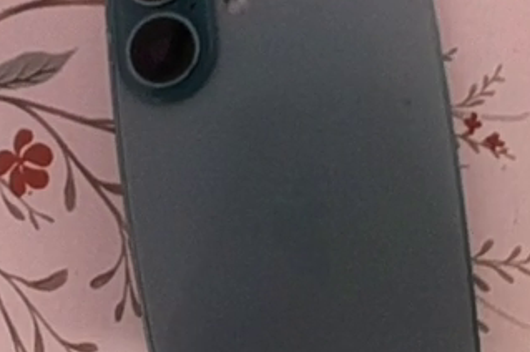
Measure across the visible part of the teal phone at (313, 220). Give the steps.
True size ~ 7.3 cm
Endpoints: (133, 247), (461, 198)
Apparent size = sqrt((461 - 133)**2 + (247 - 198)**2) = 332 px
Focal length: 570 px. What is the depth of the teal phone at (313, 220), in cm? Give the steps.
Distance = focal length * true size / apparent size = 570 * 7.3 / 332 = 12.5 cm
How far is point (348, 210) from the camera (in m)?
0.12
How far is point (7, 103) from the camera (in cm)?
12.1
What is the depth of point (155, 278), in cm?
11.8
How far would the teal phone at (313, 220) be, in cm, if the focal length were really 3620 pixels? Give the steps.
Distance = focal length * true size / apparent size = 3620 * 7.3 / 332 = 79.6 cm
